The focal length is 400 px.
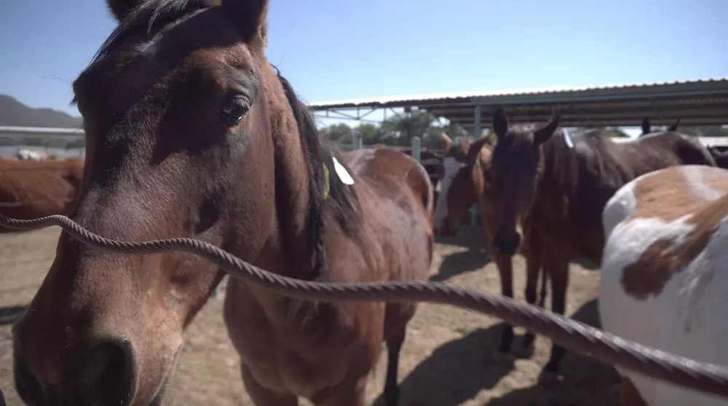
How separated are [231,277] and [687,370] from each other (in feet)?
6.06

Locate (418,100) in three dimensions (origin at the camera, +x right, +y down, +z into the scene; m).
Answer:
(1.26, -2.37, 9.23)

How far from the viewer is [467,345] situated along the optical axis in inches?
161

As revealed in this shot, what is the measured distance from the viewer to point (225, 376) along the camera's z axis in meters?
3.36

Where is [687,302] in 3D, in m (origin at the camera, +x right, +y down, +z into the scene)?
(0.98, 0.30, 1.21)

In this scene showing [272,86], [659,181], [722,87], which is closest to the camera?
[272,86]

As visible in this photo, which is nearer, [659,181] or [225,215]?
[225,215]

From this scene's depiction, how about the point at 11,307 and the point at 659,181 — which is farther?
the point at 11,307

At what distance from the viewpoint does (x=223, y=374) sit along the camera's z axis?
11.1 feet

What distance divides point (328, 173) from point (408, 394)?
2.34 meters

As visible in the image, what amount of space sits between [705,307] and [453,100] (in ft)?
27.6

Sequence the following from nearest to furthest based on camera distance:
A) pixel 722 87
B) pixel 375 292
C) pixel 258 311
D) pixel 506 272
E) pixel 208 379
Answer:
1. pixel 375 292
2. pixel 258 311
3. pixel 208 379
4. pixel 506 272
5. pixel 722 87

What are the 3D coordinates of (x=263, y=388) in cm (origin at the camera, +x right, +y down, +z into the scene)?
(-51, 93, 200)

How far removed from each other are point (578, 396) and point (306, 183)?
306cm

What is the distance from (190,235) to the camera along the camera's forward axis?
1044mm

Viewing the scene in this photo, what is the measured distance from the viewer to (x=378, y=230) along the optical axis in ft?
7.38

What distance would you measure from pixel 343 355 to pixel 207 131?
117cm

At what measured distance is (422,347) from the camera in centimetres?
400

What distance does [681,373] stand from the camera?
0.47m

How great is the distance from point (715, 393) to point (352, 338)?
143 cm

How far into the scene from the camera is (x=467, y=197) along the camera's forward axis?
17.4 feet

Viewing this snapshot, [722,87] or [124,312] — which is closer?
[124,312]

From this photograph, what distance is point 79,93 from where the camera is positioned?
42.3 inches
